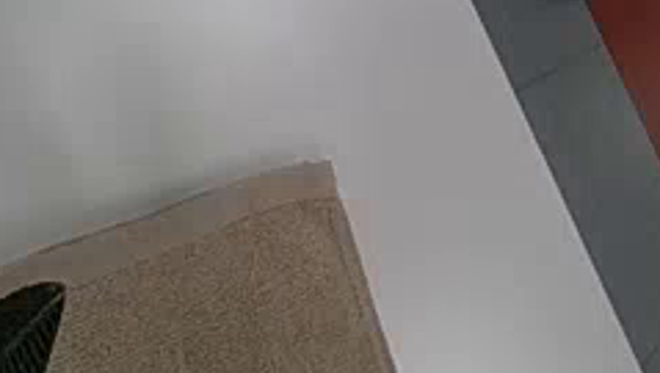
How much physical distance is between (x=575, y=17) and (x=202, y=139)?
188.7 centimetres

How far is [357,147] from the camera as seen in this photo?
1.033 feet

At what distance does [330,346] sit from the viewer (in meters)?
0.283

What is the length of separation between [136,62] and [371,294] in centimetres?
15.6

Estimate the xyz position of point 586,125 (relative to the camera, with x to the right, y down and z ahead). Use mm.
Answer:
(764, -183, 1805)

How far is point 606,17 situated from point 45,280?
2117 millimetres

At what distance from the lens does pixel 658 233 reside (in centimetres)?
189.6

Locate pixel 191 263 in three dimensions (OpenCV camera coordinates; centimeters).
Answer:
(-5.8, 3.2, 25.4)

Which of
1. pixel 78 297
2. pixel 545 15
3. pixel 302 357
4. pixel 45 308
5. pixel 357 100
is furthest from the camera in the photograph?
pixel 545 15

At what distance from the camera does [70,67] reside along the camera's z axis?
0.242 meters

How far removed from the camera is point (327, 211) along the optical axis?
293 mm

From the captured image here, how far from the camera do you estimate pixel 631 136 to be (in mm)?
1919

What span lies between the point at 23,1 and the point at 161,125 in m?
0.076

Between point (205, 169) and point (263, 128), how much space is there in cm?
3.7

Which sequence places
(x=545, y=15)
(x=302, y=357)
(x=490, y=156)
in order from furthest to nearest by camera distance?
1. (x=545, y=15)
2. (x=490, y=156)
3. (x=302, y=357)

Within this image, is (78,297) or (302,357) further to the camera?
(302,357)

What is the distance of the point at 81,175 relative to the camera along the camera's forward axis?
0.239m

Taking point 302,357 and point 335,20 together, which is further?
point 335,20

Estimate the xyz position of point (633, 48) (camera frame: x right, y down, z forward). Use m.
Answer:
(1.028, -0.470, 2.029)

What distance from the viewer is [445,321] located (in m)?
0.327

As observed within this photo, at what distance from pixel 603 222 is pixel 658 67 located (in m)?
0.707

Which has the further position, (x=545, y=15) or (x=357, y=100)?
(x=545, y=15)

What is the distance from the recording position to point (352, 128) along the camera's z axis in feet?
1.032
